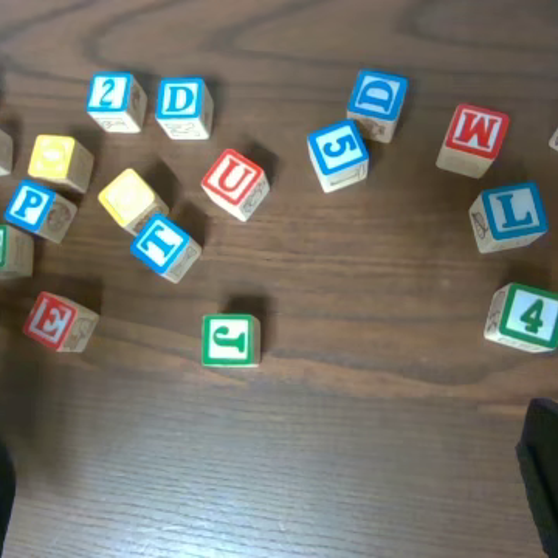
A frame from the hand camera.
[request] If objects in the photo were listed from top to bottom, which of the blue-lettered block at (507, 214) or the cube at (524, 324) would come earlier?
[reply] the blue-lettered block
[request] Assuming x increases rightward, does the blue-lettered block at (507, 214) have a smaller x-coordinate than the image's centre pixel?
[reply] no
